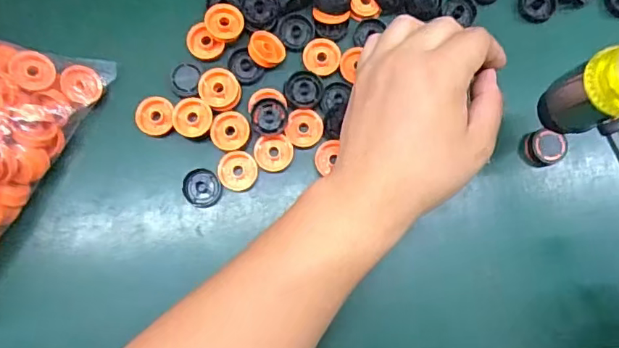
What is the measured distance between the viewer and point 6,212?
0.32 meters

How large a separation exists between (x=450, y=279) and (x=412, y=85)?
0.14m

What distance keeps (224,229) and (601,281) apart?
25.8 centimetres

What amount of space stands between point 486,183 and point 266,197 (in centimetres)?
15.3

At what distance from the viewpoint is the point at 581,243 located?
1.170ft

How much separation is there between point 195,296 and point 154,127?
0.401 ft

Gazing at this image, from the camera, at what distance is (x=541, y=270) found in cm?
35.7

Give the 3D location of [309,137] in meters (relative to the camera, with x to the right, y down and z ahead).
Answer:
(0.000, -0.025, 0.354)

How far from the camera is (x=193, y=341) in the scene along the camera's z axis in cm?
27.3

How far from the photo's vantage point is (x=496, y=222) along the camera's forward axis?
14.11 inches

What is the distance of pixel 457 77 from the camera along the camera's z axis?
27.6 cm

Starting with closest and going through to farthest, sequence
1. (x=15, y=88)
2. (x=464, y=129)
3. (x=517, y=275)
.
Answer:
(x=464, y=129)
(x=15, y=88)
(x=517, y=275)

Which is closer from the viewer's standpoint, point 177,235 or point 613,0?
point 177,235

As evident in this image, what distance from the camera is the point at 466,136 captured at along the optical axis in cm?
28.7

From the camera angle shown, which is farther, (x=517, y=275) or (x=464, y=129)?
(x=517, y=275)

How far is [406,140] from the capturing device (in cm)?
28.2

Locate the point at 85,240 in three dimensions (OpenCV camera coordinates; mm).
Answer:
(-148, 44, 341)

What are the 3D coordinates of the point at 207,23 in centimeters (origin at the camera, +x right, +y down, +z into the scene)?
(-6.9, -10.2, 35.0)

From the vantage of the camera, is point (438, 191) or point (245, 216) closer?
point (438, 191)

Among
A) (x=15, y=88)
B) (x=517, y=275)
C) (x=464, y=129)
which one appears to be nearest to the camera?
(x=464, y=129)

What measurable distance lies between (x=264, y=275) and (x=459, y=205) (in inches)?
5.96

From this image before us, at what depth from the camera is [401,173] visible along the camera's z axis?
0.28 m

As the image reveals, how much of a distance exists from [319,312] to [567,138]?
0.21 meters
